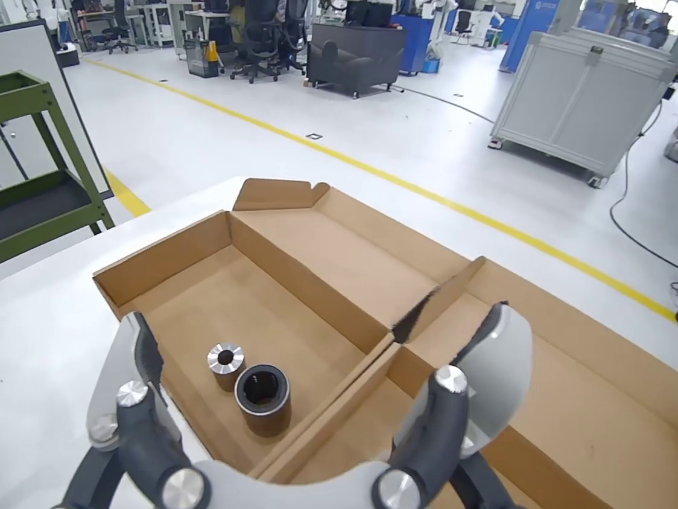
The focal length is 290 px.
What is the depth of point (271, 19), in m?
3.393
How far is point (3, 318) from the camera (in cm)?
41.0
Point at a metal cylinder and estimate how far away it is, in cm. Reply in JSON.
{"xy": [262, 388], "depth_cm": 29.3}
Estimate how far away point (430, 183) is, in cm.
187.4
